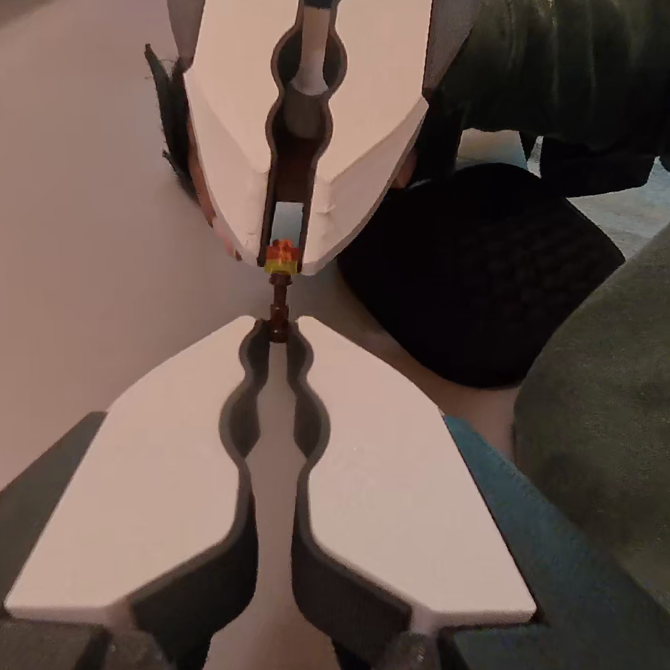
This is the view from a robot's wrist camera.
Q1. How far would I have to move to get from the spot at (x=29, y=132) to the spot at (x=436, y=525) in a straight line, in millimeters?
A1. ~313 mm

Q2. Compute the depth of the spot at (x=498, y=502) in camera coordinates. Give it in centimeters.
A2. ~8 cm

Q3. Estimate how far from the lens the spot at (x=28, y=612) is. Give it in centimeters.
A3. ~6 cm

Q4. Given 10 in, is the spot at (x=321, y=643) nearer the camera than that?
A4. Yes

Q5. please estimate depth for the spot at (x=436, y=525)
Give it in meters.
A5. ~0.07 m

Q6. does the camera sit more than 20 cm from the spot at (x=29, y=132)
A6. Yes

